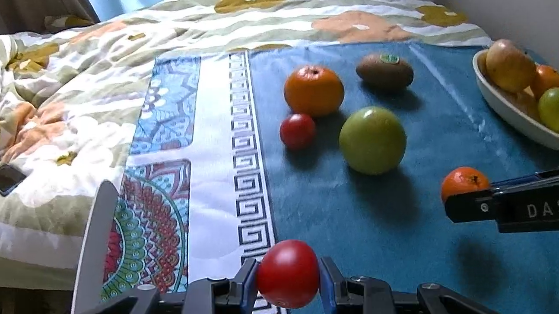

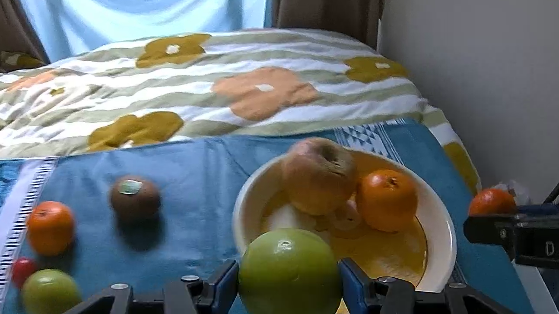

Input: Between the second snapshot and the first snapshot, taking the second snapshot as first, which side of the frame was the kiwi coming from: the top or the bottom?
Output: the bottom
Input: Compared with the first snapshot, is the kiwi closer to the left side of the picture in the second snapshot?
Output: yes
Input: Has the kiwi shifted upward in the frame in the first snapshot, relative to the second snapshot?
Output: yes
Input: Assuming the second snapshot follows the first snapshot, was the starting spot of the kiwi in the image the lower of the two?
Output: no
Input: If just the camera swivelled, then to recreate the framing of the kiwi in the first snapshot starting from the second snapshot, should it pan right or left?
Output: left
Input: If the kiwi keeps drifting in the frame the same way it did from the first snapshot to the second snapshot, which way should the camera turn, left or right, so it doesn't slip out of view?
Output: left
